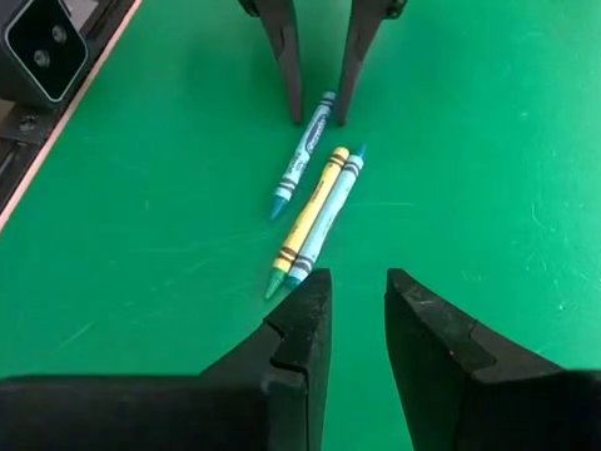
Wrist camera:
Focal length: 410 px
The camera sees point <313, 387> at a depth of 2.6 in.
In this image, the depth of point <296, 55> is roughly 8.5 in.
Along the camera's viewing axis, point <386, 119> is 9.4 in out.
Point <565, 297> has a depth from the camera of 7.6 in.
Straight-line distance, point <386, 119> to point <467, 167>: 2.2 in.
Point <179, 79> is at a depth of 9.6 in.
